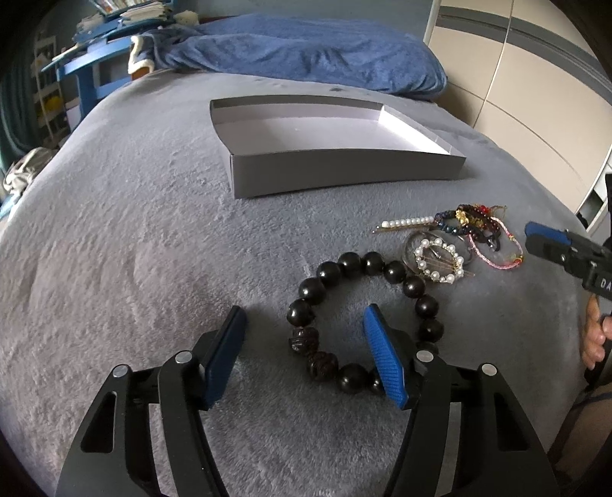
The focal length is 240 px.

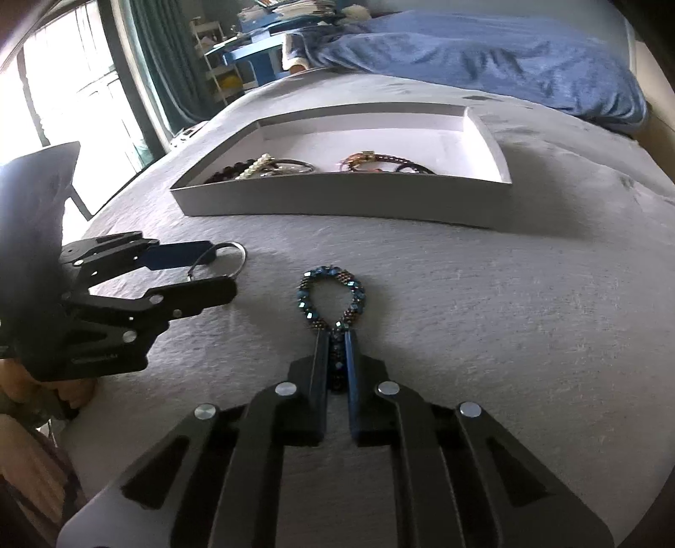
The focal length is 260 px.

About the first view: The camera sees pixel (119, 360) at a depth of 3.2 in.
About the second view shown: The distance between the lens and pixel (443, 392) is 3.8 in.
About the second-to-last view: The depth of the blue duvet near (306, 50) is 26.7 in.
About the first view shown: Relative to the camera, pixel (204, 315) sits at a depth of 4.3 in.
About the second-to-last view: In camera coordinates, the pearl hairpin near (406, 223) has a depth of 6.8 in.
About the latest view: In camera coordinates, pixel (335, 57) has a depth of 28.0 in.
